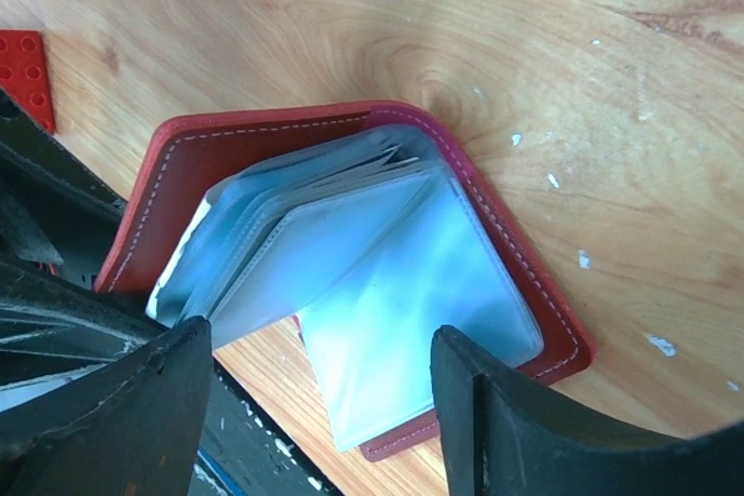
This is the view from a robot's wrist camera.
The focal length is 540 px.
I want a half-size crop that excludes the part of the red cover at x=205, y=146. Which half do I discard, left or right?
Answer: Left.
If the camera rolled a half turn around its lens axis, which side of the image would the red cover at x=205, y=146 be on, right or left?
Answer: Right.
